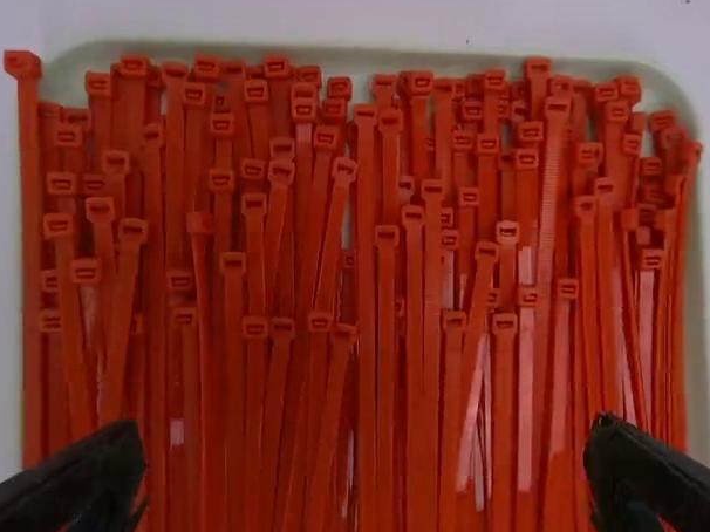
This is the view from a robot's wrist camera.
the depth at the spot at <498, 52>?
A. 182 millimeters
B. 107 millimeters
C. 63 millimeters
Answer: A
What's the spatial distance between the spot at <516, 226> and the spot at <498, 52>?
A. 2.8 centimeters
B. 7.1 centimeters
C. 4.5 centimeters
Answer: B
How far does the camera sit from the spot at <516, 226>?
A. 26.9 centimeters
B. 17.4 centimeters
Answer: B
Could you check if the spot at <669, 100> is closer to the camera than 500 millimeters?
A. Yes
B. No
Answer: A
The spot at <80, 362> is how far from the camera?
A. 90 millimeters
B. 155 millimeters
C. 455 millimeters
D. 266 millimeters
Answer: B
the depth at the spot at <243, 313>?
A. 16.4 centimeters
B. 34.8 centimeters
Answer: A
